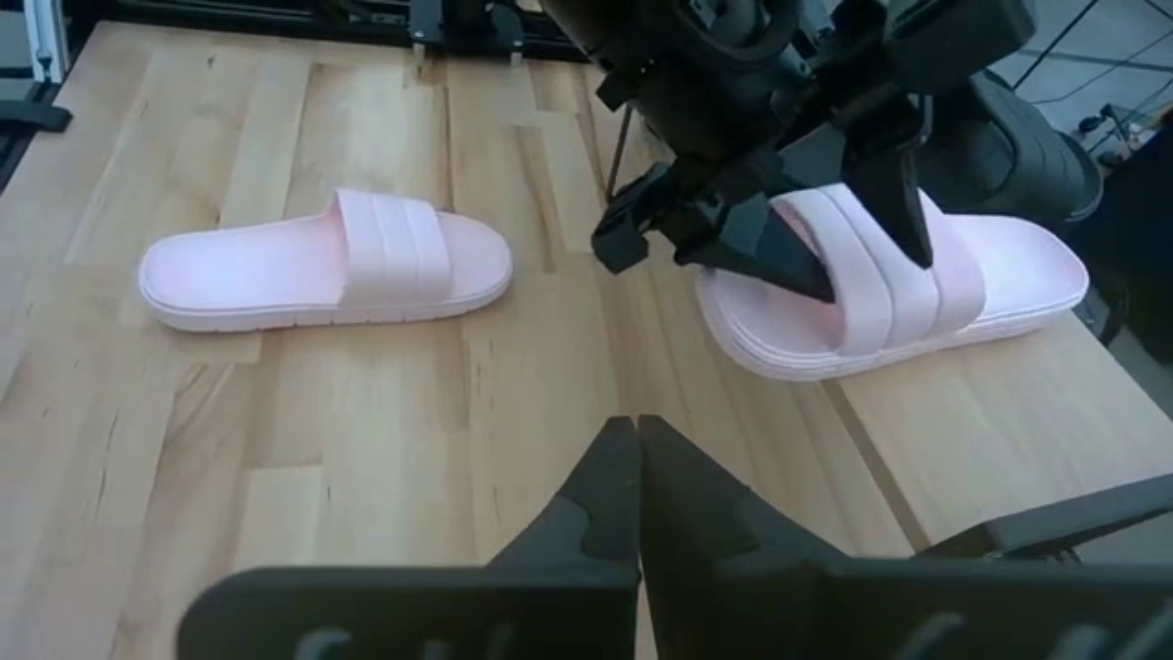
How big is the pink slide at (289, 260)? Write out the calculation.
True span ≈ 25.0 cm
Edge pixels: (141, 269), (508, 248)
Apparent span = √((508 − 141)² + (269 − 248)²) = 368 px
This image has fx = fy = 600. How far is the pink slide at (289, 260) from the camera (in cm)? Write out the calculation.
Distance from the camera = focal length × true span / apparent span = 600 × 25.0 / 368 = 40.8 cm
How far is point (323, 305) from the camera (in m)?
0.412
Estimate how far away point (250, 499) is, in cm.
35.2
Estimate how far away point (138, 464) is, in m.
0.352
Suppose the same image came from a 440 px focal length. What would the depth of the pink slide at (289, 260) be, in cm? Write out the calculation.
Distance from the camera = focal length × true span / apparent span = 440 × 25.0 / 368 = 29.9 cm
